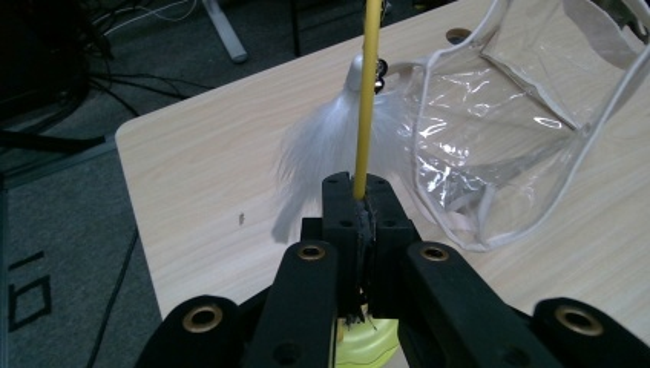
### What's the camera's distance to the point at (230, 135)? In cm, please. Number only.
45.2

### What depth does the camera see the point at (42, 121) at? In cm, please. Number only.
130.6

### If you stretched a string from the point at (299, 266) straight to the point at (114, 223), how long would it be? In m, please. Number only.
1.225

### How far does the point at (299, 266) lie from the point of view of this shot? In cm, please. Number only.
6.9

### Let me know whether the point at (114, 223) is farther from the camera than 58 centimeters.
Yes.

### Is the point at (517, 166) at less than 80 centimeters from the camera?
Yes.

